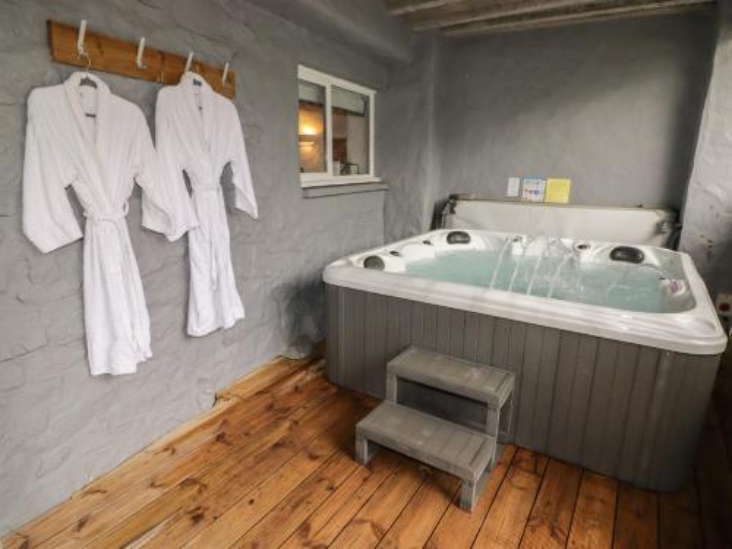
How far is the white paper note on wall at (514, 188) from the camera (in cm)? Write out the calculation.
Edges: (513, 176), (513, 197)
Real size ≈ 17.3 cm
Size in the image = 197 − 176 = 21 px
Focal length ≈ 420 px
Depth = focal length × real size ÷ size in the image = 420 × 17.3 ÷ 21 = 346.0 cm
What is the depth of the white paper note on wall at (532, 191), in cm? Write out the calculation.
Edges: (521, 189), (545, 189)
Real size ≈ 19.4 cm
Size in the image = 545 − 521 = 24 px
Depth = focal length × real size ÷ size in the image = 420 × 19.4 ÷ 24 = 339.5 cm
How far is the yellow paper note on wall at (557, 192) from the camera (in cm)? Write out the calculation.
Edges: (544, 191), (570, 191)
Real size ≈ 20.5 cm
Size in the image = 570 − 544 = 26 px
Depth = focal length × real size ÷ size in the image = 420 × 20.5 ÷ 26 = 331.2 cm
